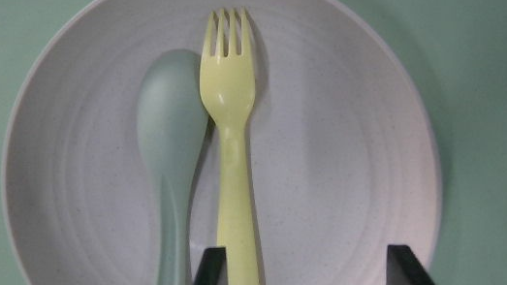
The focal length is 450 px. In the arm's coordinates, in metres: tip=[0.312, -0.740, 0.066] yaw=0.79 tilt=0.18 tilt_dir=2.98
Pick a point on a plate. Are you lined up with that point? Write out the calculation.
Plate: pixel (346, 174)
Where the gripper would land: (311, 231)
Gap right in the image ~ 0.017 m
Gap up in the image ~ 0.027 m
Image right, in the arm's axes = (cos(yaw), sin(yaw)) = (cos(0.79), sin(0.79)) = (0.704, 0.710)
Image up, in the arm's axes = (-sin(yaw), cos(yaw)) = (-0.710, 0.704)
Move = gap right * image right + gap up * image up = 0.017 * (0.704, 0.710) + 0.027 * (-0.710, 0.704) = (-0.007, 0.031) m
New position = tip + move = (0.312, -0.740) + (-0.007, 0.031) = (0.305, -0.709) m
Length of the move = sqrt((-0.007)**2 + 0.031**2) = 0.032 m
Lined up (within 0.02 m)? 0.032 >= 0.02, so no
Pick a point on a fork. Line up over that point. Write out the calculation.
Fork: pixel (226, 68)
Where the gripper would land: (311, 231)
Gap right in the image ~ -0.037 m
Gap up in the image ~ 0.079 m
Image right, in the arm's axes = (cos(yaw), sin(yaw)) = (cos(0.79), sin(0.79)) = (0.704, 0.710)
Image up, in the arm's axes = (-sin(yaw), cos(yaw)) = (-0.710, 0.704)
Move = gap right * image right + gap up * image up = -0.037 * (0.704, 0.710) + 0.079 * (-0.710, 0.704) = (-0.082, 0.029) m
New position = tip + move = (0.312, -0.740) + (-0.082, 0.029) = (0.230, -0.711) m
Length of the move = sqrt((-0.082)**2 + 0.029**2) = 0.087 m
Lined up already (within 0.02 m)? 0.087 >= 0.02, so no
